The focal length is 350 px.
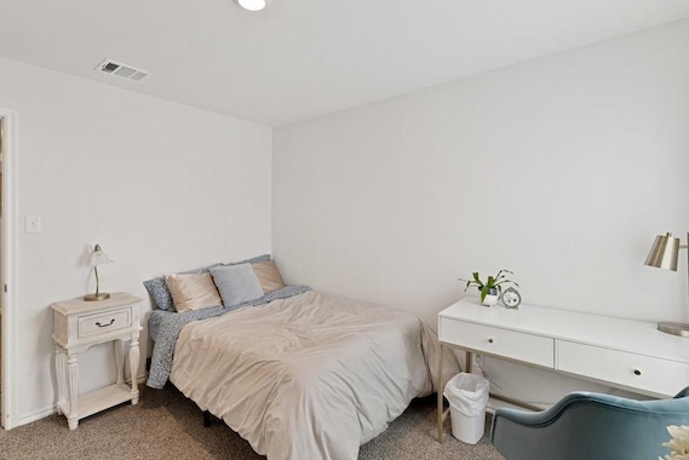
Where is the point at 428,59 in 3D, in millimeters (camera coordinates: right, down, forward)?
(550, -1132, 2320)

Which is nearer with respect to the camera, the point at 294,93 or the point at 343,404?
the point at 343,404

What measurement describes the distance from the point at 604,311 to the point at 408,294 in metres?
1.29

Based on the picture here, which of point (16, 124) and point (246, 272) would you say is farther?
point (246, 272)

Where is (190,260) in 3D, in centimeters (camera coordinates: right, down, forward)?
(-145, 29, 320)

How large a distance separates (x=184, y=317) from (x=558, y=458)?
2388 millimetres

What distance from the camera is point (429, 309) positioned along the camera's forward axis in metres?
2.84

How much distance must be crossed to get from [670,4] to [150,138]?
3.47 m

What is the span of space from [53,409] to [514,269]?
338 cm

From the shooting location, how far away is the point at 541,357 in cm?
188

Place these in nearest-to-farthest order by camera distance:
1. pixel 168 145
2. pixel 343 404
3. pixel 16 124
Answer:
pixel 343 404 → pixel 16 124 → pixel 168 145

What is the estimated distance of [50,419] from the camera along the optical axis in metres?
2.31

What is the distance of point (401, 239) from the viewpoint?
9.77ft

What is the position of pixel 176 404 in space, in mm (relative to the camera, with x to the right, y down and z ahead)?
(-1258, 1302, 2548)

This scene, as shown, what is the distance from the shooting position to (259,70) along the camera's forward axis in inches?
96.2

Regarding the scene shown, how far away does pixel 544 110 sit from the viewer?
232 cm

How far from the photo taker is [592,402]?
1.06 metres

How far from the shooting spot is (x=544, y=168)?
2330mm

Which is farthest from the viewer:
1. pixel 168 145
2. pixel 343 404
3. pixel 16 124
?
pixel 168 145

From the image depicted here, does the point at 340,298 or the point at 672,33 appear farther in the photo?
the point at 340,298

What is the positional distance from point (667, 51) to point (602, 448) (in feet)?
6.95

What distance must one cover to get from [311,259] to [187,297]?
127 cm

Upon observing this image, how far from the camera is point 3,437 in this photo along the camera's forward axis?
6.83 feet
